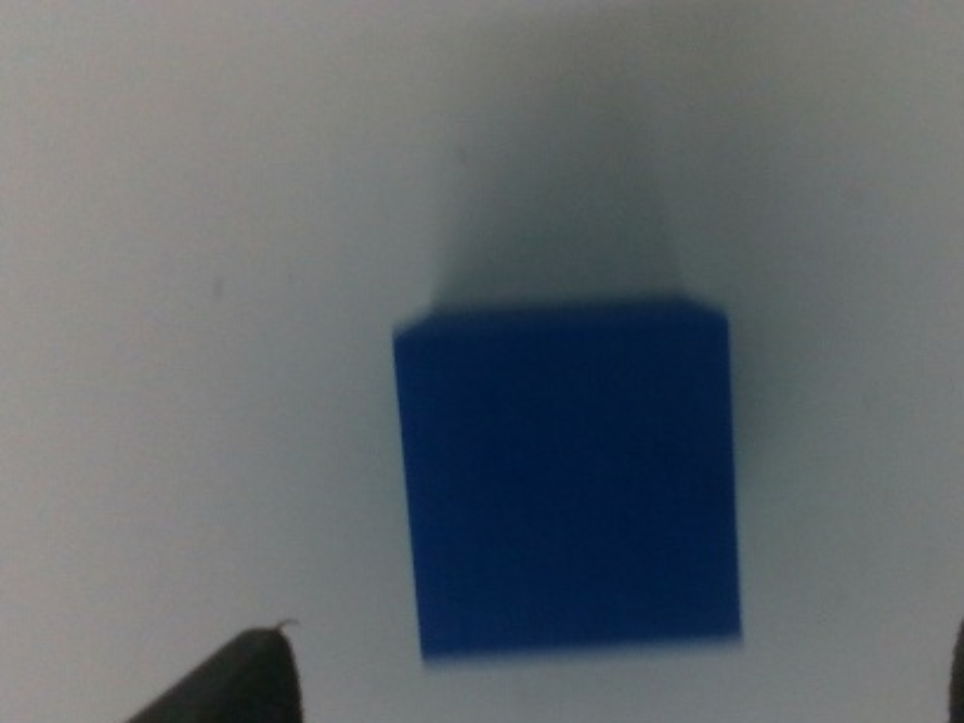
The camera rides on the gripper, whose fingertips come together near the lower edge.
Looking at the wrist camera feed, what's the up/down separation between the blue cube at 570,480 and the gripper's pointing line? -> Go 0.2 inches up.
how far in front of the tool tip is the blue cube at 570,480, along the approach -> Approx. 1.9 inches.
